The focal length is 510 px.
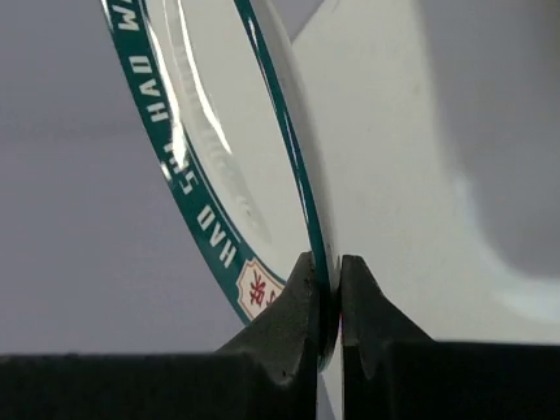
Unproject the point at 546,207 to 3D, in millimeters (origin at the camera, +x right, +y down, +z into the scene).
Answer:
(145, -1, 264)

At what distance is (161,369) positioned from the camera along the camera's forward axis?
36 millimetres

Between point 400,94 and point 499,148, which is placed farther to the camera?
point 400,94

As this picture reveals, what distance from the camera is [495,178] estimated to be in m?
0.262

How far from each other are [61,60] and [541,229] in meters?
0.533

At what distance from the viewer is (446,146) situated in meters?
0.260

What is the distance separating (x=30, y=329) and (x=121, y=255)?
0.500 feet

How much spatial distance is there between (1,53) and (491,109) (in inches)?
19.66

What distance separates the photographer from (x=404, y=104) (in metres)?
0.501

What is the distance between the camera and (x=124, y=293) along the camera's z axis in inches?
30.38

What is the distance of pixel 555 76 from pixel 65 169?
68.0cm

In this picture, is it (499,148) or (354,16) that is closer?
(499,148)

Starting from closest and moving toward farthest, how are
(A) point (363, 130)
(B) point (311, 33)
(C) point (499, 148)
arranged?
(C) point (499, 148)
(A) point (363, 130)
(B) point (311, 33)

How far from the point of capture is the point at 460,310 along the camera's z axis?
0.498 metres

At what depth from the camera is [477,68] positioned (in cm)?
26.9

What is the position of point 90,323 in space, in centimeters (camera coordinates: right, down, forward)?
(-26.6, 15.9, 76.1)

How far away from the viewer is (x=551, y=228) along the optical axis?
0.261m

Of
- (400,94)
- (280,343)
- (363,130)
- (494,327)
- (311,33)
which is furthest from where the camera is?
(311,33)

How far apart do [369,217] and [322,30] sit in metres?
0.234

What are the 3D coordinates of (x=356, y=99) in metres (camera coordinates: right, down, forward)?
(0.088, -0.127, 0.577)

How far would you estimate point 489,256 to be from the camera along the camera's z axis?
0.827 ft

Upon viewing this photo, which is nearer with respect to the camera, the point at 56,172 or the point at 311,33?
the point at 311,33

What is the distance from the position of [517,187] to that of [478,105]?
4.9 cm
